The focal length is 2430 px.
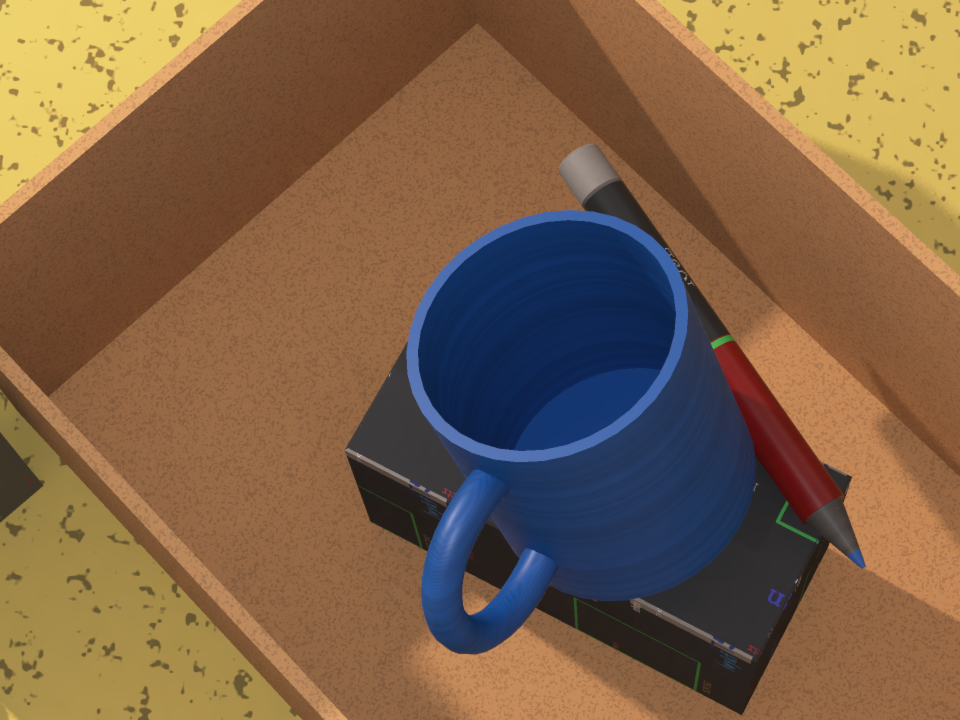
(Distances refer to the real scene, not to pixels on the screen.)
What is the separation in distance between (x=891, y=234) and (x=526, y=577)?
0.134 m

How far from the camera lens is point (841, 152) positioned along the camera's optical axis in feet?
2.562

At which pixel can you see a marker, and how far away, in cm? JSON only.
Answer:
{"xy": [744, 383], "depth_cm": 65.8}

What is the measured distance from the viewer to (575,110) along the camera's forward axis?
783 mm

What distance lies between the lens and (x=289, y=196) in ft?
2.567

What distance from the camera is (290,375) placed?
30.04 inches

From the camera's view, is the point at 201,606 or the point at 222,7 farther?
the point at 222,7

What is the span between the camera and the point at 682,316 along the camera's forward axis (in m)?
0.580

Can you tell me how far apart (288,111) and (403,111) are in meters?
0.060

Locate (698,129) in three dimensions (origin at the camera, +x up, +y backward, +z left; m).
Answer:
(0.067, -0.703, -0.063)

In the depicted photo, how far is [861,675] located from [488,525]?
13.5cm

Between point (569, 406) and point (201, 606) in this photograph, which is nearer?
point (569, 406)

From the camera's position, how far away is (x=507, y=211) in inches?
30.59

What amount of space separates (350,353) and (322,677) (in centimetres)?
10.3

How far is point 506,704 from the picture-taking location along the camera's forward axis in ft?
2.382

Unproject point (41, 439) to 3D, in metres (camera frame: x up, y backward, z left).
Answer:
(-0.025, -0.763, 0.138)

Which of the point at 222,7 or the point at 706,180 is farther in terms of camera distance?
the point at 222,7

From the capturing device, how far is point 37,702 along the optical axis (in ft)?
2.416
